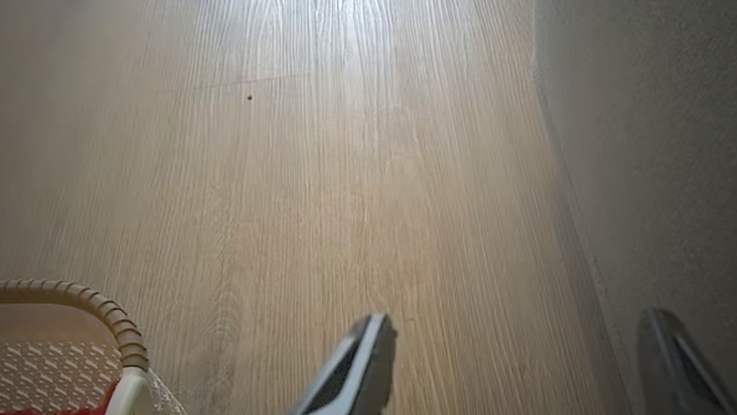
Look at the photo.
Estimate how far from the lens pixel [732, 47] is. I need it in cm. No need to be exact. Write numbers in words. Eighteen centimetres
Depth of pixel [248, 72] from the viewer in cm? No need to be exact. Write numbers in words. Sixty-seven centimetres
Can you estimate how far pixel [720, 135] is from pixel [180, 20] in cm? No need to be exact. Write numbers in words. Sixty-seven centimetres
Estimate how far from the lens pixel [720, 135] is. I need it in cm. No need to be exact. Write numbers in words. Nineteen centimetres
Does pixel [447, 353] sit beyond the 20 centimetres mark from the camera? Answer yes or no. Yes
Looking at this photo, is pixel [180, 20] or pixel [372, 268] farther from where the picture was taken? Pixel [180, 20]
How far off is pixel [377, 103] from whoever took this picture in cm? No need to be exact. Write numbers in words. Sixty-one centimetres
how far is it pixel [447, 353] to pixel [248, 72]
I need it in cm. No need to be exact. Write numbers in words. Thirty-eight centimetres
